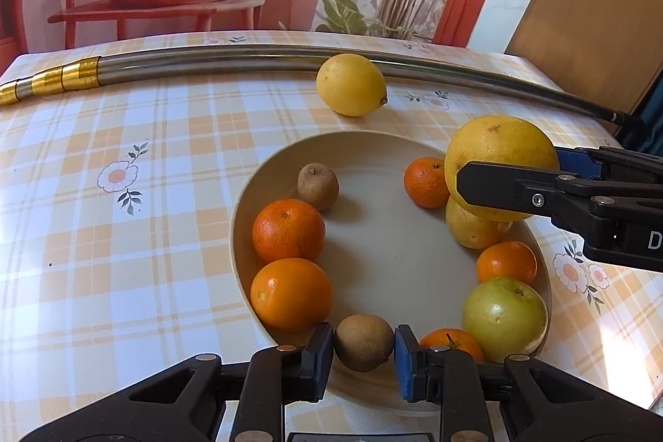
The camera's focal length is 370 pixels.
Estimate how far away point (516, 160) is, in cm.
15.1
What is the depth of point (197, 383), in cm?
7.9
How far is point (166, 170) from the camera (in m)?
0.226
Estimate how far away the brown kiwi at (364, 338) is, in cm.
14.7
